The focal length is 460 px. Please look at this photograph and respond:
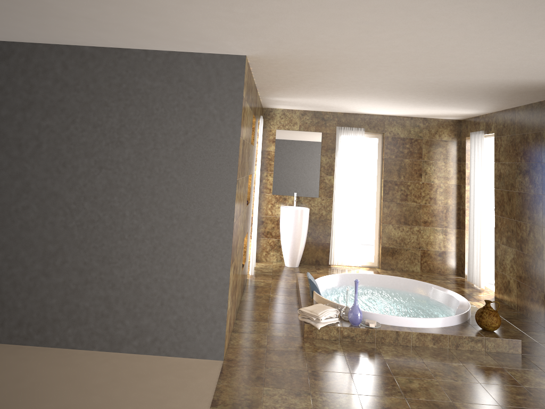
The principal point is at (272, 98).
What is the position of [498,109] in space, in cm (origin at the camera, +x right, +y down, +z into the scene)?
(307, 15, 624)

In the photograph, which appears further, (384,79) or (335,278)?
(335,278)

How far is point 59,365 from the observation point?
341cm

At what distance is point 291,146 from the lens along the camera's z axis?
7695 mm

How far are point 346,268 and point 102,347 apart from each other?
14.8 feet

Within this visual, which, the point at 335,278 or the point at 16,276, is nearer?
the point at 16,276

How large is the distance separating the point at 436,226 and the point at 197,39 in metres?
5.67

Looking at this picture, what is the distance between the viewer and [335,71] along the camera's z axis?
176 inches

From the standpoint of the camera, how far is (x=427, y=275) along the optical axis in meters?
7.18

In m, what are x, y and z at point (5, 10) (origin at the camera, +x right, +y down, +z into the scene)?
(-1.82, -0.60, 3.14)

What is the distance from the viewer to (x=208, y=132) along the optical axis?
3.93m

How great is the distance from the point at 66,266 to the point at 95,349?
2.28 feet

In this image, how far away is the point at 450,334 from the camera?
14.0 feet

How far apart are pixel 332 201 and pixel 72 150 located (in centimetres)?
470

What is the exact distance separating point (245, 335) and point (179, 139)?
1.93 meters

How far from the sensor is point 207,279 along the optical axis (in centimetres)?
376

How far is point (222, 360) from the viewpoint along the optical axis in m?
3.68

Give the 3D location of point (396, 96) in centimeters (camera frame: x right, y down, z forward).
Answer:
(153, -3, 568)

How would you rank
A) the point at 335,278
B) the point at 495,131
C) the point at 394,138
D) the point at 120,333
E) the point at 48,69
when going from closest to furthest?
the point at 120,333, the point at 48,69, the point at 335,278, the point at 495,131, the point at 394,138

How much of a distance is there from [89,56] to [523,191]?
516cm

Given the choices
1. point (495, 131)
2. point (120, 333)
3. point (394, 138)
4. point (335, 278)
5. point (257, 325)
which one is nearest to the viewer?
point (120, 333)

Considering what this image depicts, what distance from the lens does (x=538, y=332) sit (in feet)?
15.9

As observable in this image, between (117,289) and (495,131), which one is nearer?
(117,289)
